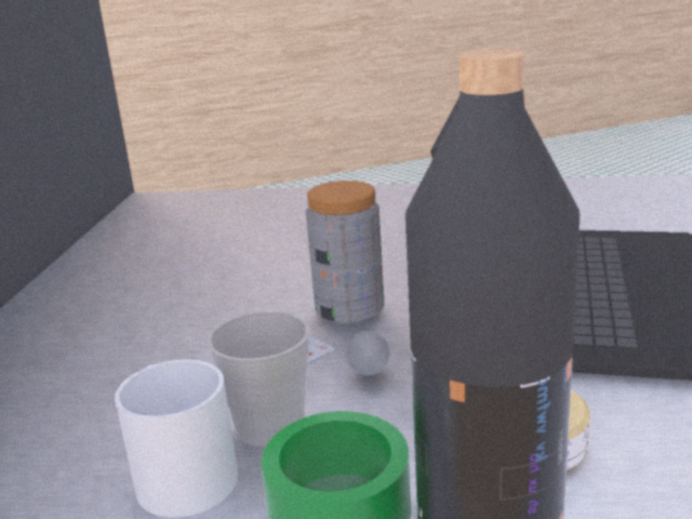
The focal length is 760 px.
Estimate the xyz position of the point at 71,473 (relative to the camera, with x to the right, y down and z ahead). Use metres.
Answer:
(-0.212, 0.165, 0.589)

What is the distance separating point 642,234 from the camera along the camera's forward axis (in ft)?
3.016

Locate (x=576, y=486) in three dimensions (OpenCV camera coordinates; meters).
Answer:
(0.163, 0.160, 0.536)

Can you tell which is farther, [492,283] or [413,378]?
[413,378]

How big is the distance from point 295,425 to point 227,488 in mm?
69

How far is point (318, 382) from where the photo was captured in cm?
68.5

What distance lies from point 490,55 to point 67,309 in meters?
0.653

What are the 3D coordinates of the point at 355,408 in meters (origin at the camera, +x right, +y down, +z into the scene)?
(0.008, 0.126, 0.644)

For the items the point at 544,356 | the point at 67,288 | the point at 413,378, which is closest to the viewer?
the point at 544,356

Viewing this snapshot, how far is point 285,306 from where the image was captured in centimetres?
83.2

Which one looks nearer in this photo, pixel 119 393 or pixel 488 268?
pixel 488 268

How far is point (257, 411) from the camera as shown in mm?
584

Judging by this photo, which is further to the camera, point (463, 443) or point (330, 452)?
point (330, 452)

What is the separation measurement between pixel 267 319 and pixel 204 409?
0.425ft

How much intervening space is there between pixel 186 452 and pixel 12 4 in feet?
2.182

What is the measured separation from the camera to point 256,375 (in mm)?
565

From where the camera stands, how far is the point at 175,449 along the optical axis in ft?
1.685

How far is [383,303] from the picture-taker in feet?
2.614

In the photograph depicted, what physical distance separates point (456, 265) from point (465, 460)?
0.368 feet

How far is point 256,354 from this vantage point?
63.7cm

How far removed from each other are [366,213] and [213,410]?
0.287 m

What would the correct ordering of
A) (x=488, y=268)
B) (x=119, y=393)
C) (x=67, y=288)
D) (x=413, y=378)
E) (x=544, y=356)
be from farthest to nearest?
(x=67, y=288) > (x=119, y=393) > (x=413, y=378) > (x=544, y=356) > (x=488, y=268)

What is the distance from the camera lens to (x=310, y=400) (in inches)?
25.94
